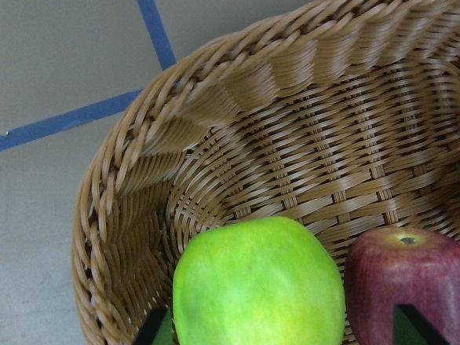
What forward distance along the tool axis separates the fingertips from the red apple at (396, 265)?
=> ~4.3 centimeters
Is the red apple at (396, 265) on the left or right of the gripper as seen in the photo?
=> right
